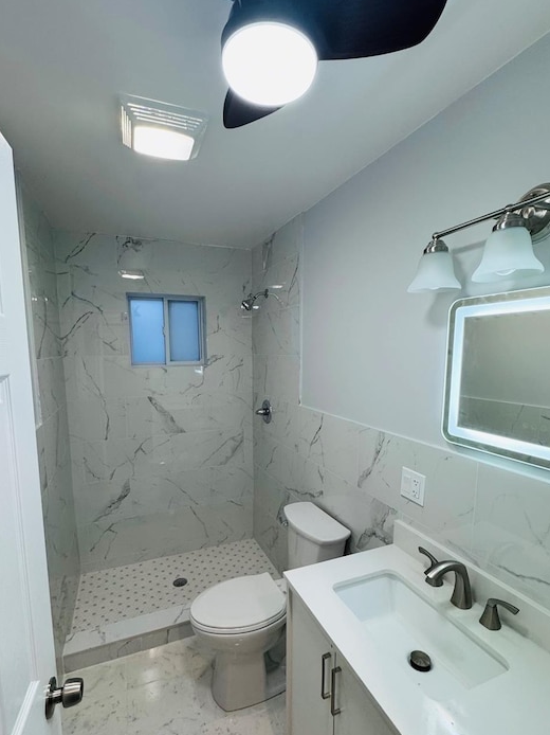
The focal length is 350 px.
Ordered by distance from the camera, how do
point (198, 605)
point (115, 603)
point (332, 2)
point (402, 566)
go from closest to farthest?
point (332, 2)
point (402, 566)
point (198, 605)
point (115, 603)

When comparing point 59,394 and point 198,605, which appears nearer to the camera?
point 198,605

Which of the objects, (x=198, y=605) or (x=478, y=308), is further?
(x=198, y=605)

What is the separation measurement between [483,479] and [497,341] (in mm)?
417

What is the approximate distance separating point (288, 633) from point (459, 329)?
4.00ft

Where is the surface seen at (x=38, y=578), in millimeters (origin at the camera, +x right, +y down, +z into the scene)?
(-520, 466, 709)

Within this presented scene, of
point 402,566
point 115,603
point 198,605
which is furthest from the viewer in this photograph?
point 115,603

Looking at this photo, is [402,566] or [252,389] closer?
[402,566]

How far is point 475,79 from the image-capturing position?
112 cm

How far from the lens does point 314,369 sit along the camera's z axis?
1968 mm

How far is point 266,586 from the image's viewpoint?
1679 millimetres

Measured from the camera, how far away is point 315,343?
1.96m

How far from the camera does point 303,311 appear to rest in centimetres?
208

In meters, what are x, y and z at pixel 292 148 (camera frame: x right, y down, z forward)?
(0.07, -0.84, 1.44)

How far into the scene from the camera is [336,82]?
1.09 meters

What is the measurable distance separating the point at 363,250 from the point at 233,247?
4.56 feet

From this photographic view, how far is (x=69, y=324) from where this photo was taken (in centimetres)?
231

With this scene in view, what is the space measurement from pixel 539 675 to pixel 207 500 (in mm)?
2320

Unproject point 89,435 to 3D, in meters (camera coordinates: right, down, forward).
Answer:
(-1.31, 0.50, 2.38)

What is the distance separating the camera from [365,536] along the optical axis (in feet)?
4.99

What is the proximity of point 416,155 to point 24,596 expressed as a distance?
172 cm

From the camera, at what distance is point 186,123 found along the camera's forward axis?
1273 mm

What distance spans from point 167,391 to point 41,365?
95 centimetres
